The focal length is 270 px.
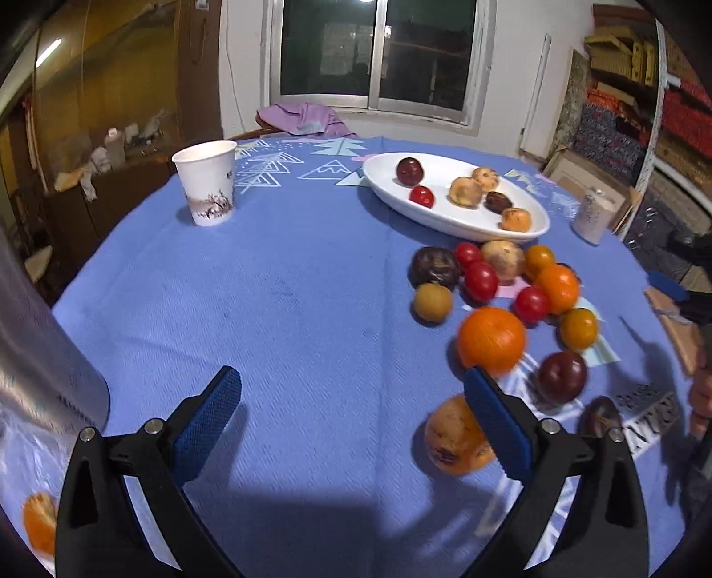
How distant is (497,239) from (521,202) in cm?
17.9

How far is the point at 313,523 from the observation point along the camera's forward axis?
0.309 ft

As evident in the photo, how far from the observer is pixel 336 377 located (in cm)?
15.6

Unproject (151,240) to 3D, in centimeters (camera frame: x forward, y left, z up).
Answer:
(24.1, 22.2, 5.8)

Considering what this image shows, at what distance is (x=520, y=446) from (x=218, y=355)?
0.17 meters

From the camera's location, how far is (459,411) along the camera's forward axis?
106 mm

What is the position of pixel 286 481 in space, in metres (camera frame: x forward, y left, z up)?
(0.109, 0.032, -0.093)

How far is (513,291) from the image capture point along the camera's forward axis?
0.23 meters

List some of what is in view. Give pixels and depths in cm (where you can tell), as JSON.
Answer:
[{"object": "metal cylinder", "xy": [40, 351]}, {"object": "drink can", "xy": [592, 216]}, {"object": "white oval plate", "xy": [445, 218], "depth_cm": 23.4}, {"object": "brown-orange fruit", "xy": [454, 438], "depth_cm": 9.9}, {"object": "paper cup", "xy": [207, 182], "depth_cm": 23.7}]

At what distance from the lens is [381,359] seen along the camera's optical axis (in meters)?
0.17

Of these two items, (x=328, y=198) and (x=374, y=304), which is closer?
(x=374, y=304)

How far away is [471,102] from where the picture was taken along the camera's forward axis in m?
1.17

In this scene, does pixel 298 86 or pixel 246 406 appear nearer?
pixel 246 406

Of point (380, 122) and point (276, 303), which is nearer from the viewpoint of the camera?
point (276, 303)

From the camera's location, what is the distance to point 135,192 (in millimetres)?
803

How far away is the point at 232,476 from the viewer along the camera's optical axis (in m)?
0.11

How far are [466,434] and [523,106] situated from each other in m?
1.73

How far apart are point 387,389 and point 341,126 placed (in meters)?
1.11
